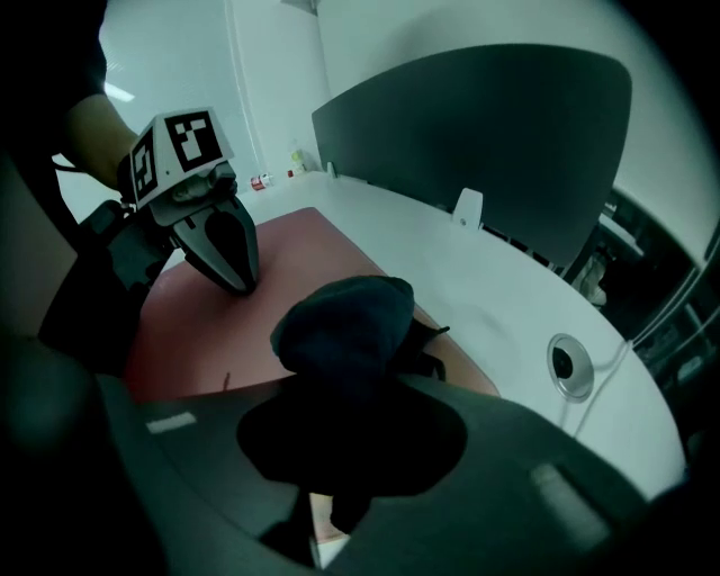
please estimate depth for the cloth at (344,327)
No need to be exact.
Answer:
3 inches
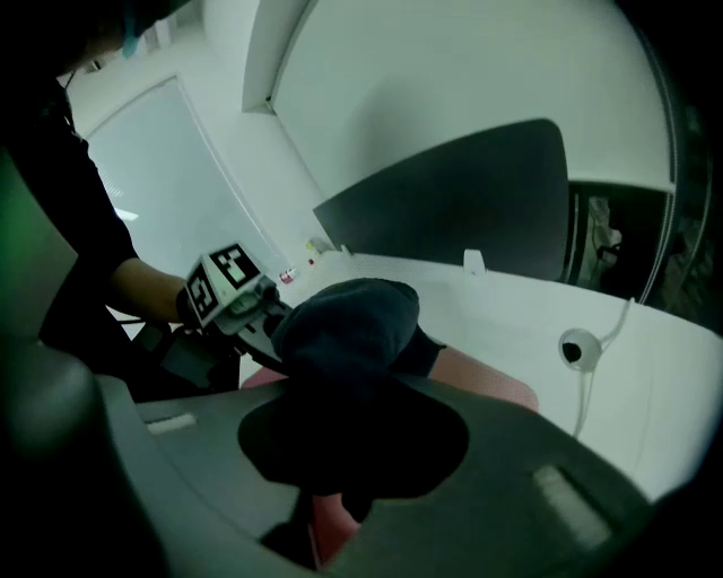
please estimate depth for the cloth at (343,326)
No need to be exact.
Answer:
3 inches
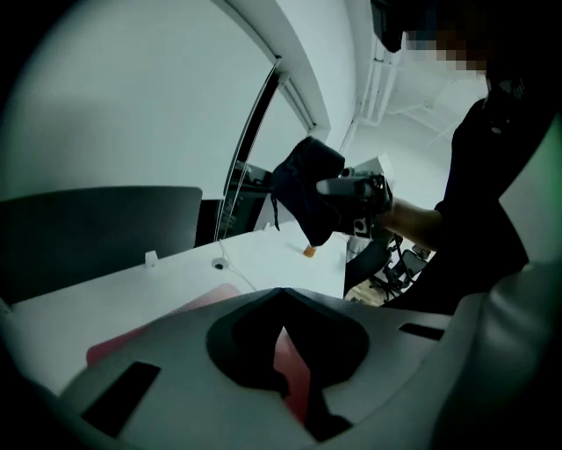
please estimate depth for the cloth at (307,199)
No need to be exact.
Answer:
7 inches
